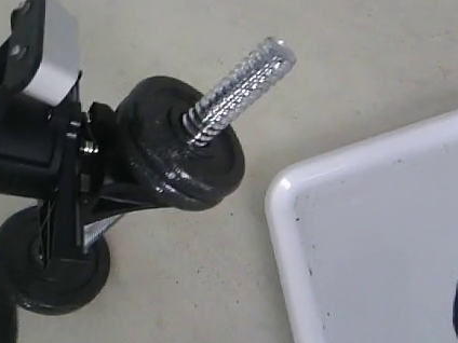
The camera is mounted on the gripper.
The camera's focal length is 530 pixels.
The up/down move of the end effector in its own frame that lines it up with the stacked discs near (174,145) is 2.4 centimetres down.
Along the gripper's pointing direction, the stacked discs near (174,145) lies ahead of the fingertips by 17.0 centimetres.
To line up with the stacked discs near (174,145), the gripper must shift left.
